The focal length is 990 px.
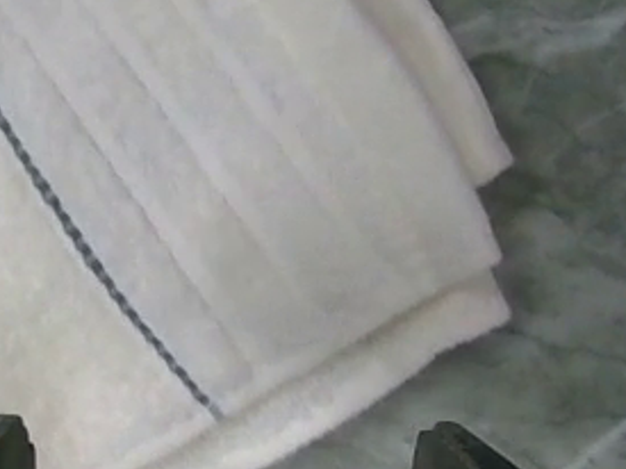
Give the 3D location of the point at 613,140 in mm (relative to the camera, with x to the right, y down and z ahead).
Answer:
(56, -17, 189)

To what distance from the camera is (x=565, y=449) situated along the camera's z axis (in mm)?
198

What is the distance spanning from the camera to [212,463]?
0.202 m

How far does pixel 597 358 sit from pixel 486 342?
0.071ft

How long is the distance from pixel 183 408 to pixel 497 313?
6.4 cm

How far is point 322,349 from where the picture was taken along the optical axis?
18.9 cm

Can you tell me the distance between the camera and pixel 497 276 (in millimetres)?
197

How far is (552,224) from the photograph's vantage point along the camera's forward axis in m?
0.193

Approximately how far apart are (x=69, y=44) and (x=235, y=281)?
2.17 inches

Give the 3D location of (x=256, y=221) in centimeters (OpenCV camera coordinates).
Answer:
(-1.1, -0.2, 18.8)

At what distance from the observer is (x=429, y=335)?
0.188 metres

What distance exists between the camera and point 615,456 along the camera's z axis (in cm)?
19.6

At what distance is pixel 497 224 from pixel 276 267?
4.4 centimetres

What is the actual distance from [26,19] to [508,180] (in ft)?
0.319

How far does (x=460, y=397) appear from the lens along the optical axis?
20.0cm

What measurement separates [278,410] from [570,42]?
8.9 centimetres

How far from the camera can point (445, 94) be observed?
0.598 feet

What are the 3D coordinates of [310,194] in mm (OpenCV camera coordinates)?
(-1, -7, 186)
